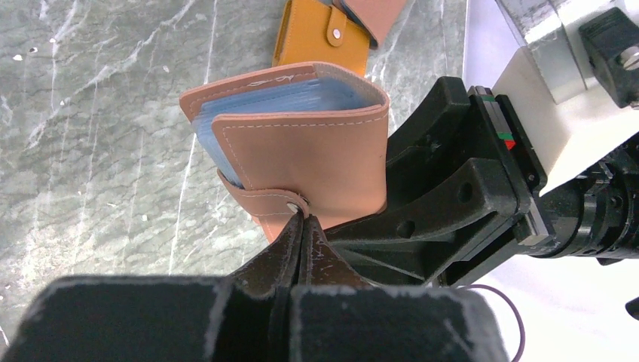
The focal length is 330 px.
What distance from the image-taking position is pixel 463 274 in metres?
0.16

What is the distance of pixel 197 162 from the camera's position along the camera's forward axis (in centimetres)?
30.6

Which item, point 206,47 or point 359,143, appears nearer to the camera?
point 359,143

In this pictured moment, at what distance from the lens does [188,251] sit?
320mm

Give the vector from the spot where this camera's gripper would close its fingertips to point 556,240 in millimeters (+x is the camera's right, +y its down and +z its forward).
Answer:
(119, 10, 4)

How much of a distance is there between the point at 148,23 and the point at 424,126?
23.6 cm

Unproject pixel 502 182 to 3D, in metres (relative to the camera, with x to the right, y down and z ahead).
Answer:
(0.066, 0.000, 0.116)

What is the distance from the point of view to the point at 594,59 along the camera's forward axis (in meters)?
0.09

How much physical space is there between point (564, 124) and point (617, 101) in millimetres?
18

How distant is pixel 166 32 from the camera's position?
267 mm

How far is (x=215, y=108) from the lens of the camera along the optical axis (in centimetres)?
12.2

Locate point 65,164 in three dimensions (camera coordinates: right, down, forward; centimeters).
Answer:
(-19.5, -1.5, 24.8)

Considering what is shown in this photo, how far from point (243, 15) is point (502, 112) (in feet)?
0.82

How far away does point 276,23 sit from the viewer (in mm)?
319

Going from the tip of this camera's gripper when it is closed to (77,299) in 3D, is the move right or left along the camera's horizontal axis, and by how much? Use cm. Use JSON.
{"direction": "left", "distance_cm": 1.8}

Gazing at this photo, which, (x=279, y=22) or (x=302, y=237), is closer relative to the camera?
(x=302, y=237)

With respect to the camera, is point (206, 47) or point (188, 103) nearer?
point (188, 103)

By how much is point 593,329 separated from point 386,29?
1.855ft

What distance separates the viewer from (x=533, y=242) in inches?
4.63

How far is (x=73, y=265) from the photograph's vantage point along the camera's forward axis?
0.874ft

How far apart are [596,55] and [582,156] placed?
3.7 cm

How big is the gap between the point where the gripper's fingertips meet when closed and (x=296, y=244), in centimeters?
4.6

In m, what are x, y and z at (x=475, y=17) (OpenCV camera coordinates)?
(0.244, -0.257, 0.500)

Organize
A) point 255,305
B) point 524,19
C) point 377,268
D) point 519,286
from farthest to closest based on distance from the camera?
point 519,286, point 377,268, point 524,19, point 255,305

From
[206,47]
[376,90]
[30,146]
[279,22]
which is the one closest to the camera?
[376,90]

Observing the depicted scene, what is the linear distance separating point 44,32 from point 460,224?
29.1 cm

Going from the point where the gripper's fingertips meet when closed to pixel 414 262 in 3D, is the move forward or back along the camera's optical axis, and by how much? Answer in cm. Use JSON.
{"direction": "forward", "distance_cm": 2.4}
